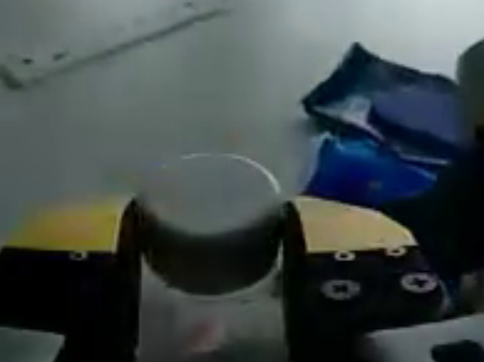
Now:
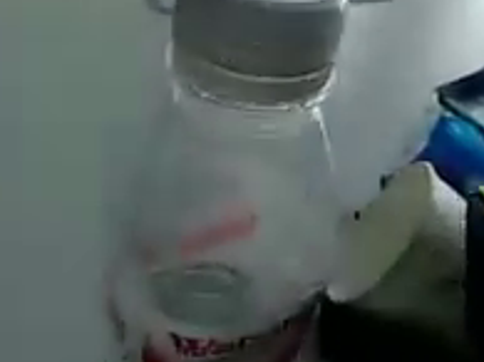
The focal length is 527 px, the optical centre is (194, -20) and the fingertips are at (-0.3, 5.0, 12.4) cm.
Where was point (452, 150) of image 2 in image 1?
[342, 165]
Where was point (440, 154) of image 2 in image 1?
[332, 173]
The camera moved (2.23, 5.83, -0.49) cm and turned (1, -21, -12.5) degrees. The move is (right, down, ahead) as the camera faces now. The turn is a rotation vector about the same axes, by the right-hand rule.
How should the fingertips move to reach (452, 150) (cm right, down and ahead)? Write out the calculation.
Same point in image 1: (342, 165)
Lens distortion: large, but it has little effect on this depth
Without the rotation = (342, 165) rotated by (-1, 21, 12.5) degrees = (528, 267)
Disparity in y = 267 - 150 = 117 px
Pixels from centre = 267 - (-20) = 287 px
Depth = (focal length * move down - pixels from centre * move ahead) / disparity = (527 * 5.83 - 287 * (-0.49)) / 117 = (3072.41 - (-140.63)) / 117 = 3213.04 / 117 = 27.5 cm
Right of the camera: about 15.4 cm
Down from the camera: about 10.1 cm
Offset = (right, down, depth) - fingertips = (15.4, 10.1, 27.5) - (-0.3, 5.0, 12.4) = (15.7, 5.1, 15.1) cm
Is that point where the fingertips would close? no
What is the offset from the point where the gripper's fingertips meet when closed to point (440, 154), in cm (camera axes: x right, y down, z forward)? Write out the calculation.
Same point in image 1: (332, 173)
Lens distortion: large, but it has little effect on this depth
Without the rotation = (332, 173) rotated by (-1, 21, 12.5) degrees = (513, 271)
Disparity in y = 271 - 154 = 117 px
Pixels from centre = 271 - (-20) = 291 px
Depth = (focal length * move down - pixels from centre * move ahead) / disparity = (527 * 5.83 - 291 * (-0.49)) / 117 = (3072.41 - (-142.59)) / 117 = 3215 / 117 = 27.5 cm
Right of the camera: about 14.6 cm
Down from the camera: about 10.3 cm
Offset = (right, down, depth) - fingertips = (14.6, 10.3, 27.5) - (-0.3, 5.0, 12.4) = (14.9, 5.3, 15.1) cm
Is that point where the fingertips would close? no
